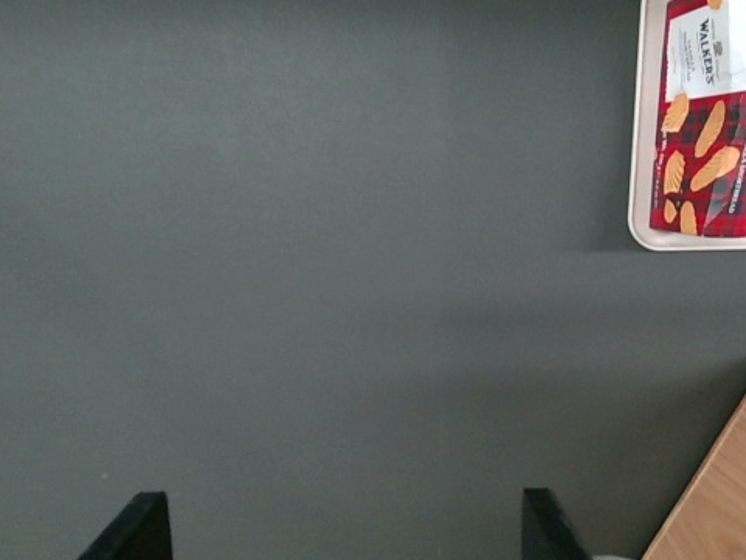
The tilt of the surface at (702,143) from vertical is 10°.
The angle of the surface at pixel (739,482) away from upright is 1°.
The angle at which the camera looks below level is 79°.
